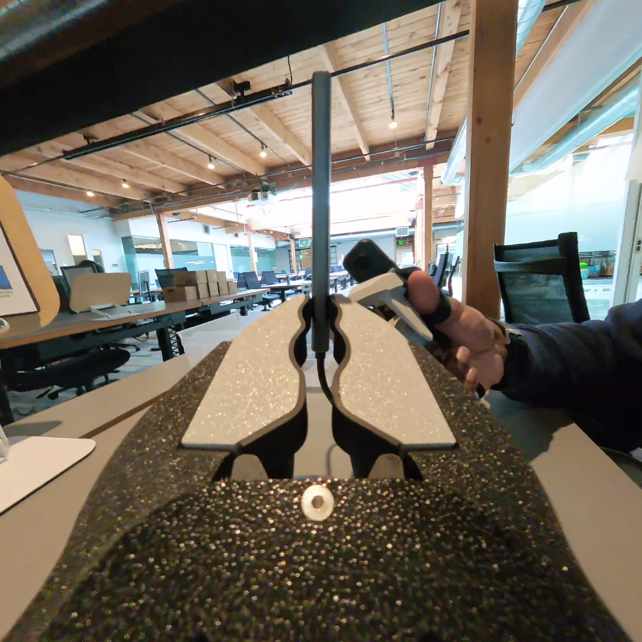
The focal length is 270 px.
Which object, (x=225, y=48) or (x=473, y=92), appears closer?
(x=473, y=92)

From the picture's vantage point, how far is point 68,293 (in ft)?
6.704

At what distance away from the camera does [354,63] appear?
132.43 inches

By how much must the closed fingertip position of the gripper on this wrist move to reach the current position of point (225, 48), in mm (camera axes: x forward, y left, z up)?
(1731, 666, 1883)

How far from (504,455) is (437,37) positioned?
14.772 feet

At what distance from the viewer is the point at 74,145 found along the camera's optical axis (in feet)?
14.857

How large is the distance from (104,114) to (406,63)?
3517 millimetres

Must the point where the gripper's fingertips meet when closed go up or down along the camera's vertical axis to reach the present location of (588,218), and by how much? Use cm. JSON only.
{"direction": "up", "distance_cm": 98.4}

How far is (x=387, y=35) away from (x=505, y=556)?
440.2 centimetres

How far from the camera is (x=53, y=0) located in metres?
1.626

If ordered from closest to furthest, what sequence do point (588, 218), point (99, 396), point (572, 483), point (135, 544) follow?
1. point (135, 544)
2. point (572, 483)
3. point (99, 396)
4. point (588, 218)

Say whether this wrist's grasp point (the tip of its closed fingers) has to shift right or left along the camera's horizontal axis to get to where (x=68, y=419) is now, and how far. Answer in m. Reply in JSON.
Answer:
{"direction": "left", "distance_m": 0.384}

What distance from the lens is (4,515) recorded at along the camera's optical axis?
0.793 ft

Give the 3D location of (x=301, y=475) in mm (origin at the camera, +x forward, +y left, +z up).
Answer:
(262, 19, -151)

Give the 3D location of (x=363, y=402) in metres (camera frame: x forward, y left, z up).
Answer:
(0.072, -0.012, -0.022)

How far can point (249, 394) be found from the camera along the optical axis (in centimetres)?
7.4

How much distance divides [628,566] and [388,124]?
611.1cm

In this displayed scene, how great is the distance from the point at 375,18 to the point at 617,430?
7.462 feet

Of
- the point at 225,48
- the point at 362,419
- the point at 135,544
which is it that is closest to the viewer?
the point at 135,544

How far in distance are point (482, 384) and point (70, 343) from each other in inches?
73.80

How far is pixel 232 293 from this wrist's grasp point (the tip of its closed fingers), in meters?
3.040

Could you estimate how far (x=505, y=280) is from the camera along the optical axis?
1140mm

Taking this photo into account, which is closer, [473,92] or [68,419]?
[68,419]

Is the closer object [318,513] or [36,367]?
[318,513]

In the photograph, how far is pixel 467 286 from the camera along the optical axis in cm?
156.0

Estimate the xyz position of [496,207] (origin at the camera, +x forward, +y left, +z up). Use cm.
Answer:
(144.1, -94.0, 60.9)

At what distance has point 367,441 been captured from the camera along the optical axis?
0.221 ft
